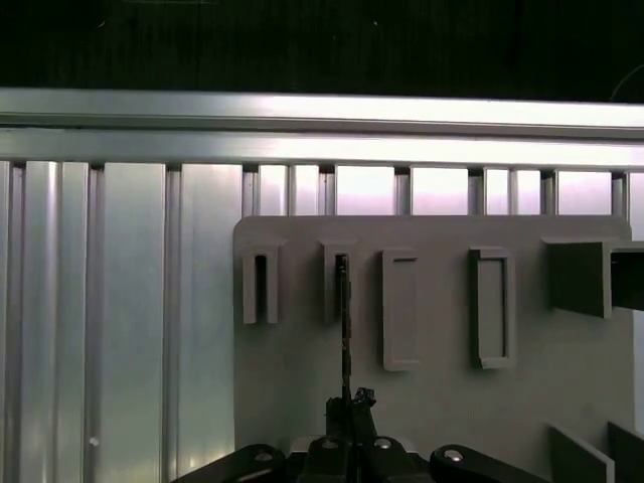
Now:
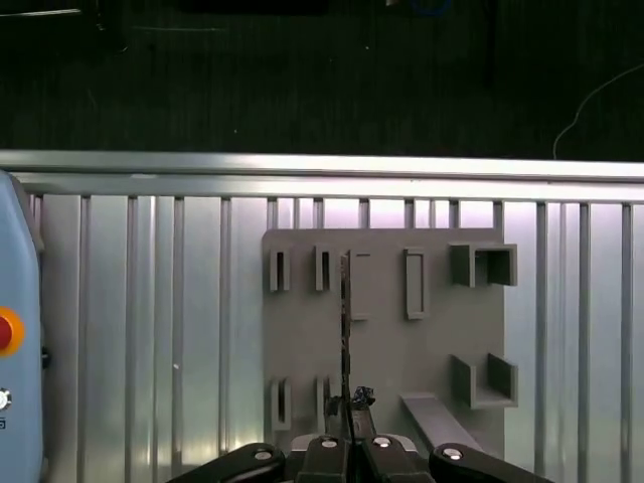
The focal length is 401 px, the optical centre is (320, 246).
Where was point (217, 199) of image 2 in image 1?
[160, 168]
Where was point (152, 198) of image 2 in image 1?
[51, 166]
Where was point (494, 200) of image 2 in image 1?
[613, 171]
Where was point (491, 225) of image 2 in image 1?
[609, 211]
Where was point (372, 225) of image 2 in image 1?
[416, 210]
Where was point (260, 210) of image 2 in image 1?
[230, 186]
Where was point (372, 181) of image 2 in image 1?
[416, 139]
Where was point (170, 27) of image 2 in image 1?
[154, 1]
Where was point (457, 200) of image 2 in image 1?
[553, 170]
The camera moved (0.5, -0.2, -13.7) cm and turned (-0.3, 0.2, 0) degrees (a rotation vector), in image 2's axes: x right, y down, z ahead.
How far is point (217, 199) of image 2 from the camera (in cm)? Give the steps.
Match in image 1: (160, 168)
Lens distortion: small
With the camera's turn undone = (160, 168) rotated by (0.3, -0.2, 0) degrees = (158, 166)
Shift in x = 158 − 217 = -59 px
Pixels from centre = 158 − 320 = -162 px
Depth = (focal length × move right − pixels from centre × move ahead) / shift = (401 × 0.5 − (-162) × (-13.7)) / (-59) = (200.5 − 2219.4) / (-59) = -2018.9 / (-59) = 34.2 cm
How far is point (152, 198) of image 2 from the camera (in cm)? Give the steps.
Match in image 1: (51, 166)
Lens distortion: small
With the camera's turn undone = (51, 166) rotated by (0.3, -0.2, 0) degrees = (49, 164)
Shift in x = 49 − 152 = -103 px
Pixels from centre = 49 − 320 = -271 px
Depth = (focal length × move right − pixels from centre × move ahead) / shift = (401 × 0.5 − (-271) × (-13.7)) / (-103) = (200.5 − 3712.7) / (-103) = -3512.2 / (-103) = 34.1 cm
